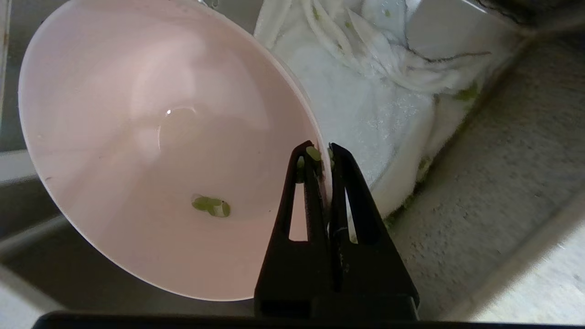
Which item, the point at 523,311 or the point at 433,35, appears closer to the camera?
the point at 523,311

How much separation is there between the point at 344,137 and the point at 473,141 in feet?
0.469

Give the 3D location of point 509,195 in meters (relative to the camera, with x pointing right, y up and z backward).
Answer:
(0.160, -0.022, -0.217)

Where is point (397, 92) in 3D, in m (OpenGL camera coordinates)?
(0.120, 0.085, -0.343)

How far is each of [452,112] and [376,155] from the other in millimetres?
98

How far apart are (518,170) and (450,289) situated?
0.105 meters

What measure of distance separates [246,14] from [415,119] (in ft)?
0.787

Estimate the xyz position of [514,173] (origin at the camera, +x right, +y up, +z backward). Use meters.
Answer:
(0.171, -0.006, -0.226)

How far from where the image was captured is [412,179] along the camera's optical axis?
364mm

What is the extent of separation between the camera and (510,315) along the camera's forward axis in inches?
7.10

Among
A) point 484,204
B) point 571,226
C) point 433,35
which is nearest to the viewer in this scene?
point 571,226

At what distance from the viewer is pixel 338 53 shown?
34.6 cm

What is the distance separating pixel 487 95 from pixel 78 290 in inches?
20.46

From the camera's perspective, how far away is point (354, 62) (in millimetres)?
343

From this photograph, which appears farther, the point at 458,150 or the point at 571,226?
the point at 458,150

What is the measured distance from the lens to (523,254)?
0.581 ft

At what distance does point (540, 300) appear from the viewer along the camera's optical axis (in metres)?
0.173

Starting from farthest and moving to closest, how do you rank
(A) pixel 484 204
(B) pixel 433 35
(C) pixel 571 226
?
1. (B) pixel 433 35
2. (A) pixel 484 204
3. (C) pixel 571 226

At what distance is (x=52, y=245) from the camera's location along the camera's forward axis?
35.8 cm

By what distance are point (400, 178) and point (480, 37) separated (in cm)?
17.8

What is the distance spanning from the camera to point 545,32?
28.5 centimetres

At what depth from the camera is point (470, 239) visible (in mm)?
230
